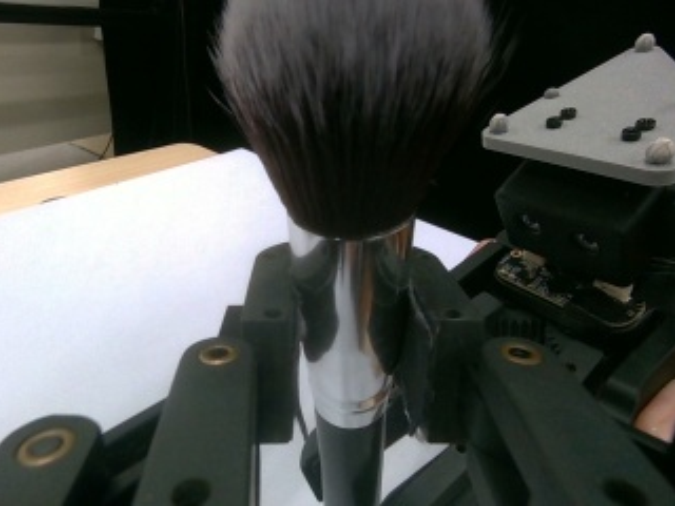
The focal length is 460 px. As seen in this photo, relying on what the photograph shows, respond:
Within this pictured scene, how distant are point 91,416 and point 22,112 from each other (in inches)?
60.41

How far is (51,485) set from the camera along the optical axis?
1.85 inches

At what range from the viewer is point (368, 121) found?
0.209 feet

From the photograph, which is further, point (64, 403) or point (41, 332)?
point (41, 332)

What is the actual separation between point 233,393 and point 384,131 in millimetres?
42

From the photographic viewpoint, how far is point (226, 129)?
1.349 metres

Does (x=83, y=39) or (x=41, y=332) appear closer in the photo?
(x=41, y=332)

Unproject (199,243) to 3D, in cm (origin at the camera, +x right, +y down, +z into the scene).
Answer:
(-12.1, -0.8, 39.2)

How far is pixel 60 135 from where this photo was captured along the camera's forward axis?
1515 millimetres

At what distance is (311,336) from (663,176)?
0.321 feet

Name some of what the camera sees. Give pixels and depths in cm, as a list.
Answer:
- makeup brush (349, 190): 7.1 cm

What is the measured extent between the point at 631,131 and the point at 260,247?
0.318m

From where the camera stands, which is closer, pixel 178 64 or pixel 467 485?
pixel 467 485

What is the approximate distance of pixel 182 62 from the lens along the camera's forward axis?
1312mm

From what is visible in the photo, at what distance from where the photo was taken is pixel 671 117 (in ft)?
0.456

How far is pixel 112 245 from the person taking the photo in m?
0.362

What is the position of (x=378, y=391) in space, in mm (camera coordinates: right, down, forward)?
(8, 29, 96)

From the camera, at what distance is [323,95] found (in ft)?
0.204
